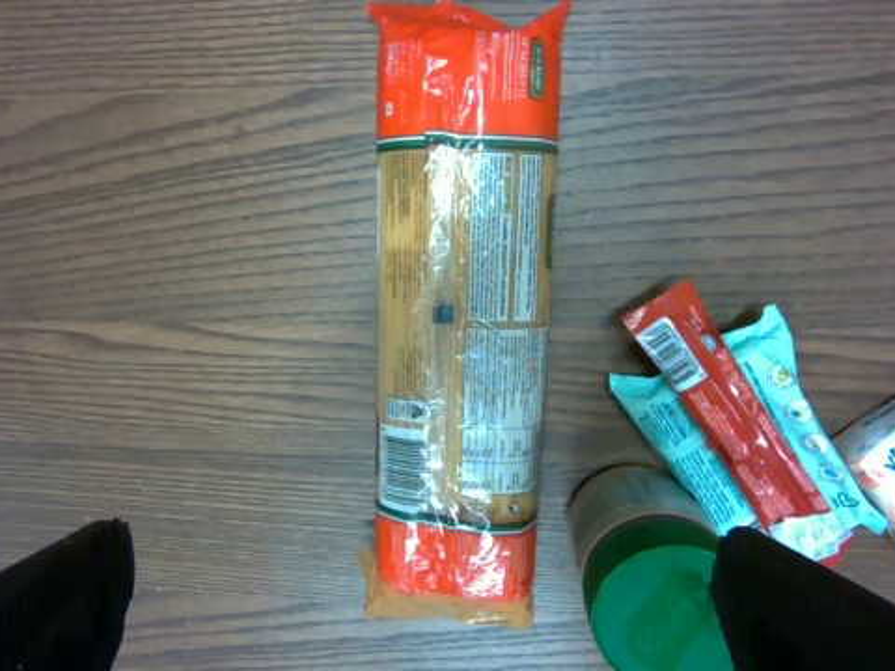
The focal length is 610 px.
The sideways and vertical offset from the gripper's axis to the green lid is 8.8 centimetres to the right and 12.9 centimetres down.
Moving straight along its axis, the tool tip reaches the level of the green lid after 9.6 centimetres.
